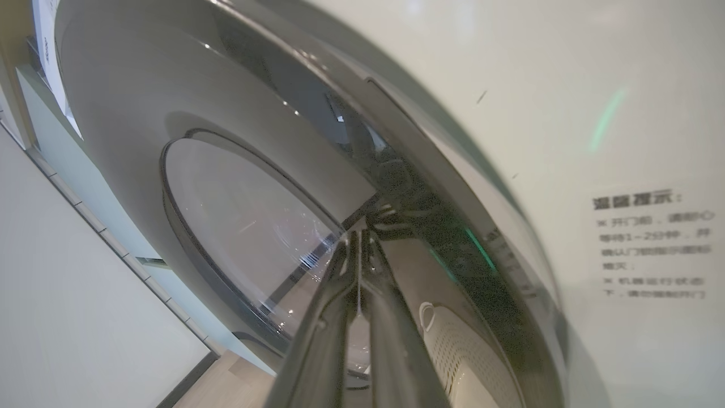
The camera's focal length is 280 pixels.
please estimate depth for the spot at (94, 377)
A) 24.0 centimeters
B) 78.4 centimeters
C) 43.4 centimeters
B
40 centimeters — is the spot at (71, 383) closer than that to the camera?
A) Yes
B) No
B
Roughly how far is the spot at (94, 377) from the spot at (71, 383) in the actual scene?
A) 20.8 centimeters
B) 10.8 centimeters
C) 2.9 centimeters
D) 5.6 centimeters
D
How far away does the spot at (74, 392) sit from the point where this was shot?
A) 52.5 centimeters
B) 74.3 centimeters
B
